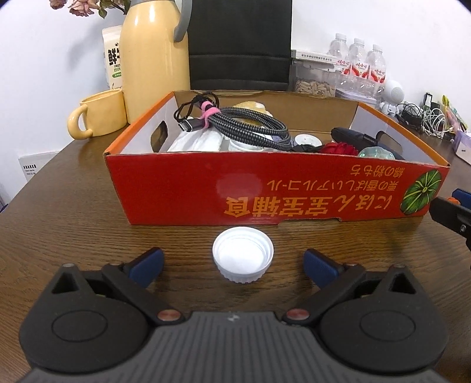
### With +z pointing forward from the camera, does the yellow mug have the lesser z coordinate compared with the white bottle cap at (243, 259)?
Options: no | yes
no

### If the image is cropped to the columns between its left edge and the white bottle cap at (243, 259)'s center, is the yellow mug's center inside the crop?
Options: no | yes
yes

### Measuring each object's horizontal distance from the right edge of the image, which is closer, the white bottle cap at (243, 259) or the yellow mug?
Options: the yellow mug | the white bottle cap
the white bottle cap

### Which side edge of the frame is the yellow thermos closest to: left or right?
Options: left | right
left

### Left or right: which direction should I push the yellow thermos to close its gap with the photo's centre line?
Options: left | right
right

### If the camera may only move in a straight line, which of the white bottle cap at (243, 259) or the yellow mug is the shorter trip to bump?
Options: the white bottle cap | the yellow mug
the white bottle cap

